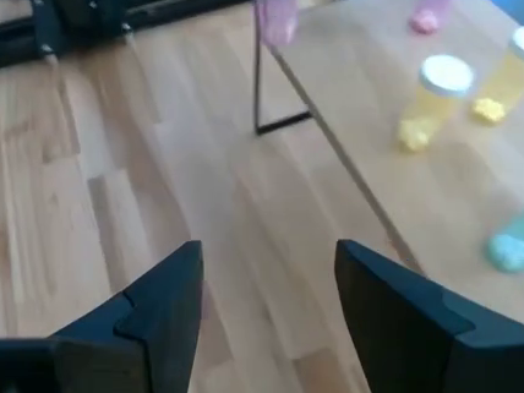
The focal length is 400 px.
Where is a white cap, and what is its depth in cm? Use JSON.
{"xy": [446, 71], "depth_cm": 21.7}
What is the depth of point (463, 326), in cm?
6.1
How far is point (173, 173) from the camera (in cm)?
43.5
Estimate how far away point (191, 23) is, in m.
0.56
